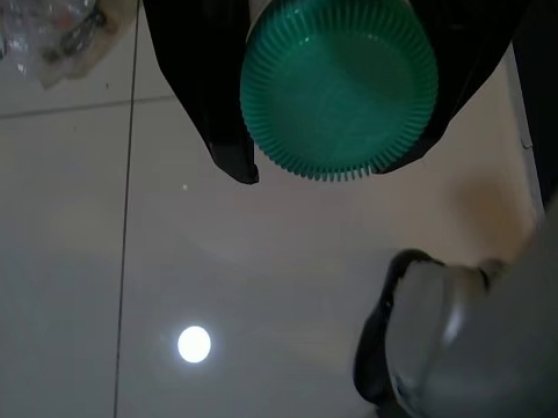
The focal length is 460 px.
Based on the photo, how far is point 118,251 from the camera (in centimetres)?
57.5

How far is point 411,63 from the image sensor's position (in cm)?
6.9

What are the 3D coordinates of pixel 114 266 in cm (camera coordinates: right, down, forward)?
(-20.7, 7.3, 57.1)

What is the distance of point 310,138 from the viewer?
7.6 cm

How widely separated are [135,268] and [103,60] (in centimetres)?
28.5

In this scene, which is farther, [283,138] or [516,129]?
[516,129]

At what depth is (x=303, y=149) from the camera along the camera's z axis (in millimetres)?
77

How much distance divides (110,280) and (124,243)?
50mm

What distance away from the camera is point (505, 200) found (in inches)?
21.11

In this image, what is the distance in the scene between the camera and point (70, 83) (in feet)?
2.036

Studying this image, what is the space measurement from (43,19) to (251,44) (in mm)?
660

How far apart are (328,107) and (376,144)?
0.012 m

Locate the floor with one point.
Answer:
[38, 299]

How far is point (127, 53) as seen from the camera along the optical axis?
626mm

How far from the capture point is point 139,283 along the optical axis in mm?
560

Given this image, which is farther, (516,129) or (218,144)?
(516,129)

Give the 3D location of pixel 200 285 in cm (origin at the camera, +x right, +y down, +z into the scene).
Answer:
(-9.6, 9.3, 55.3)

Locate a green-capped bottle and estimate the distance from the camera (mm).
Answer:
(340, 72), 68 mm
